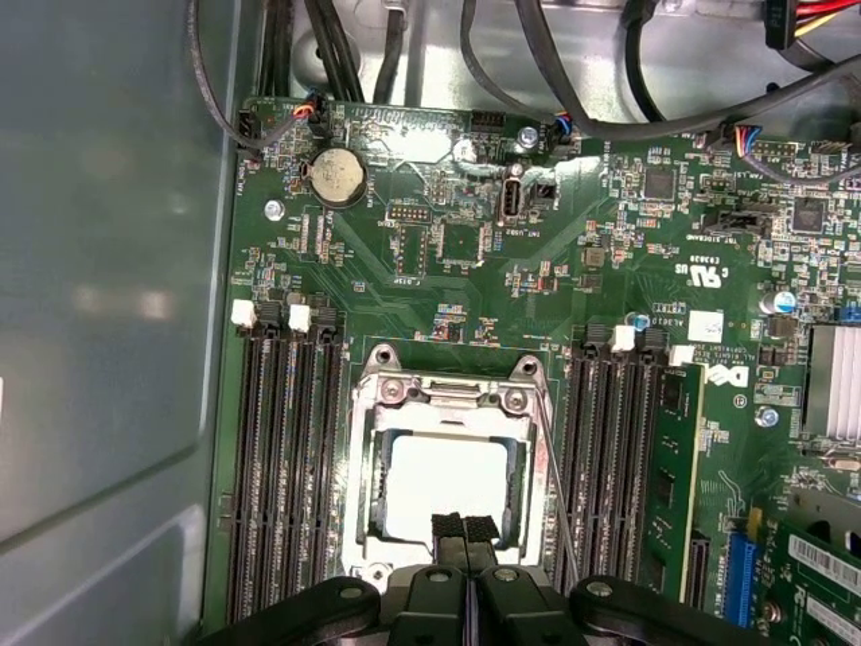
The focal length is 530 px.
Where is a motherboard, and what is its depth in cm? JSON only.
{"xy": [467, 290], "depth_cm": 20.4}
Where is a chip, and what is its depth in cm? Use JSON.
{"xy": [809, 218], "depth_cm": 20.2}
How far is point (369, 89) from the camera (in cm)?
21.9
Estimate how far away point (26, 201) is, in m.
0.106
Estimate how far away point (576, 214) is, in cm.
20.3
